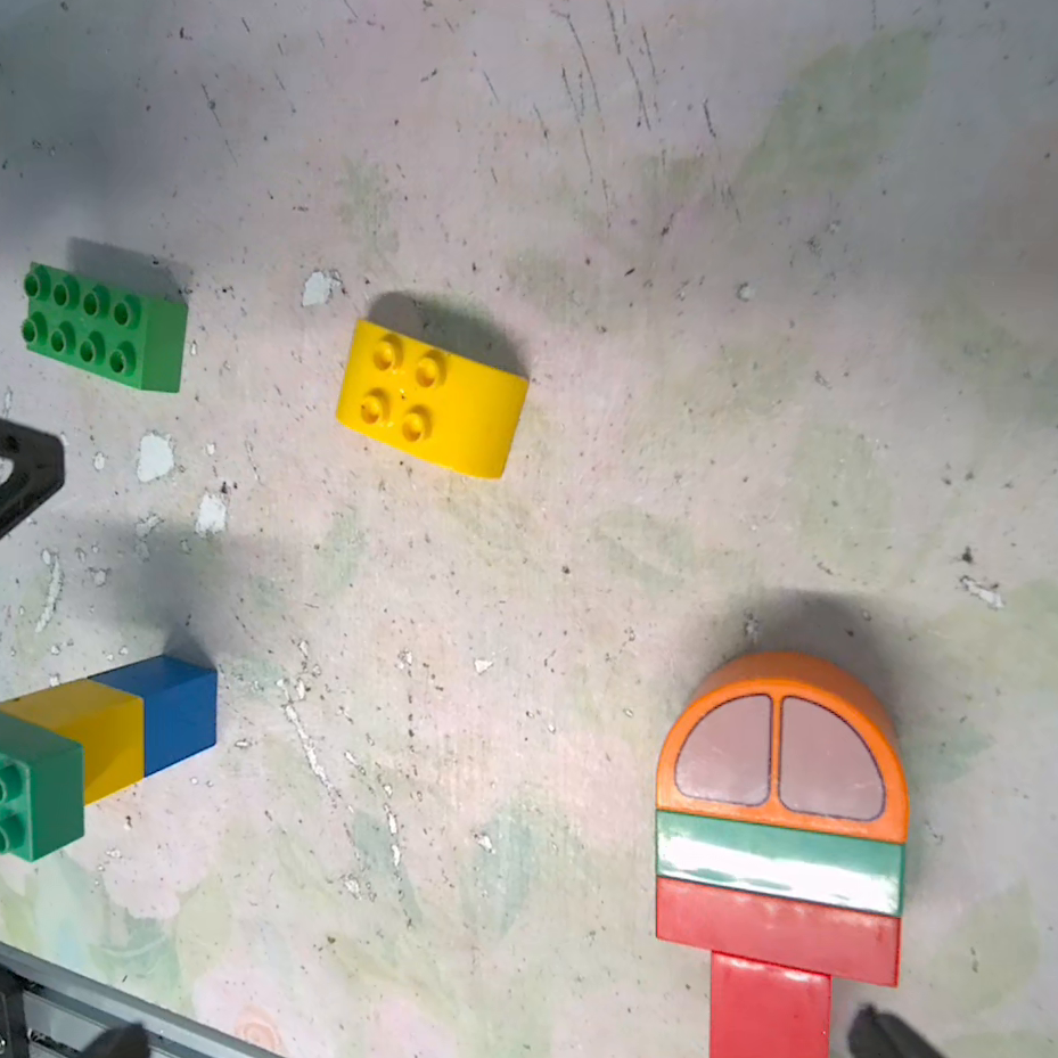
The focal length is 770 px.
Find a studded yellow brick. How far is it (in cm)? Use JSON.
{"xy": [428, 399], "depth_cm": 24.0}
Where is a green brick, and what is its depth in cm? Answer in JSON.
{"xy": [95, 327], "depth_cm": 29.4}
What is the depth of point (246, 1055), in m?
0.353
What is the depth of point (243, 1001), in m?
0.349
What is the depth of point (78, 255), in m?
0.320
